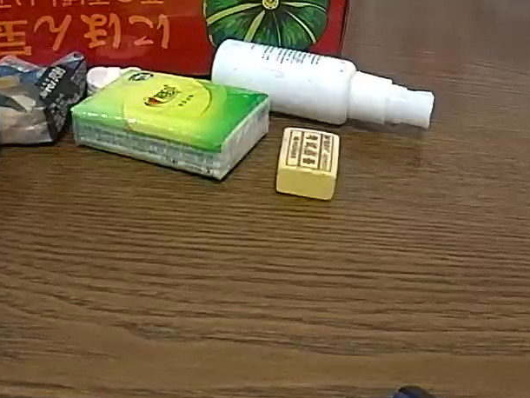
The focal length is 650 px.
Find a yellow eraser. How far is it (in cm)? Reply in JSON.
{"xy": [309, 162], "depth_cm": 22.9}
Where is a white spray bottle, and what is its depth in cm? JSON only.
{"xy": [316, 82], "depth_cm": 26.0}
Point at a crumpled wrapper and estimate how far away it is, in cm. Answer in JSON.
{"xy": [34, 101], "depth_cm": 24.9}
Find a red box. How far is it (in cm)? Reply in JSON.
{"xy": [49, 9], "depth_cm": 28.6}
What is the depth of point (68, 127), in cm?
27.1
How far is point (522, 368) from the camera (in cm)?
16.6
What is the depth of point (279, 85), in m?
0.265
